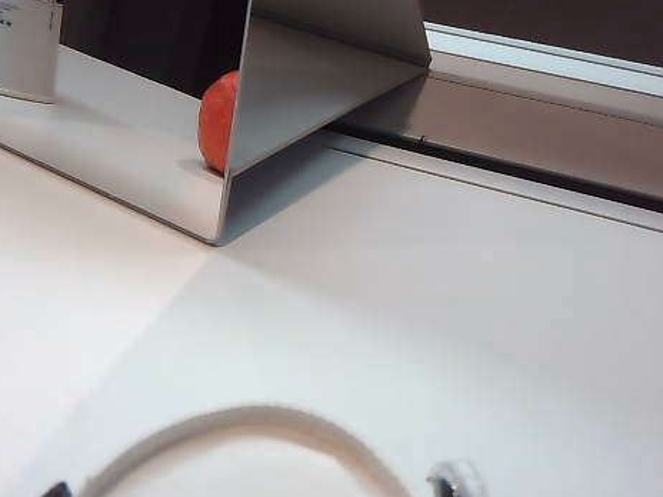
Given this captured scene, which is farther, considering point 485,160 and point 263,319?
point 485,160

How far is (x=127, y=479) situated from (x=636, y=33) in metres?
0.373

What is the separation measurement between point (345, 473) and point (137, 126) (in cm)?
16.2

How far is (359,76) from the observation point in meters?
0.380

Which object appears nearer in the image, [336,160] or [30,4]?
[30,4]

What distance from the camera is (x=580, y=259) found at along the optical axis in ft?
0.928

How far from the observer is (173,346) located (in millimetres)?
225

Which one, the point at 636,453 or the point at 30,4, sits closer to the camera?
the point at 636,453

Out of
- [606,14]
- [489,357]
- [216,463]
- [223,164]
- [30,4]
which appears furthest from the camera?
[606,14]

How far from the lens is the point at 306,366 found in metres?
0.223

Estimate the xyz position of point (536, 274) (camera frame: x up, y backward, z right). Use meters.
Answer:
(-0.011, -0.272, 0.085)

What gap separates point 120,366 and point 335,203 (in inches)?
4.91

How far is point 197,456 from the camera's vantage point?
19.4 centimetres

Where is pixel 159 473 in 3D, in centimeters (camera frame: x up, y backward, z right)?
(-6.5, -18.9, -5.0)

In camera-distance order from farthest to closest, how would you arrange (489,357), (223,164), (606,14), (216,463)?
1. (606,14)
2. (223,164)
3. (489,357)
4. (216,463)

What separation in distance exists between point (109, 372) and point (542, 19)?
0.334 m

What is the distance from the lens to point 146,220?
278mm

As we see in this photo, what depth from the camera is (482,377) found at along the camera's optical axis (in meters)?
0.227

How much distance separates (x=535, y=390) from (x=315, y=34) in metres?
0.281

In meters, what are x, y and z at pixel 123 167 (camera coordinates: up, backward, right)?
(0.035, -0.277, -0.089)

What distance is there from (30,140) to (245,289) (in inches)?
5.26

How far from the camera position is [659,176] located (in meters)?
0.342

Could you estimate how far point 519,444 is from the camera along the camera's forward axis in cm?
20.7
